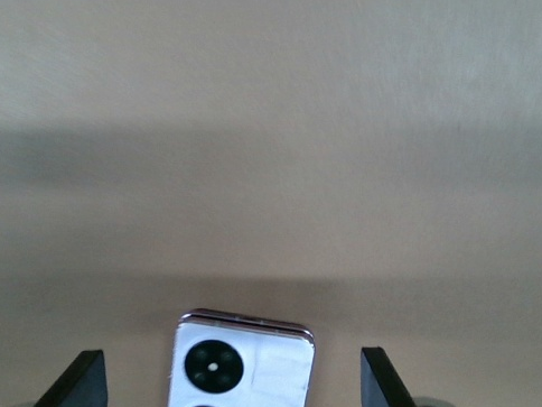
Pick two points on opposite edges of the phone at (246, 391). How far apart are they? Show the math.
True size ≈ 7.1 cm
Opposite edges: (169, 381), (306, 400)
Size in the image = √((306 - 169)² + (400 - 381)²) = 138 px
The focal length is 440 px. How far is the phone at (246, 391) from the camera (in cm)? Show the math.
Depth = focal length × true size / size in the image = 440 × 7.1 / 138 = 22.6 cm
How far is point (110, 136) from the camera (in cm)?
21.4
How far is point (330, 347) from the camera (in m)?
0.23
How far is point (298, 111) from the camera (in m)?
0.21
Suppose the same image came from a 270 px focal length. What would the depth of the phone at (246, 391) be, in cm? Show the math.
Depth = focal length × true size / size in the image = 270 × 7.1 / 138 = 13.9 cm
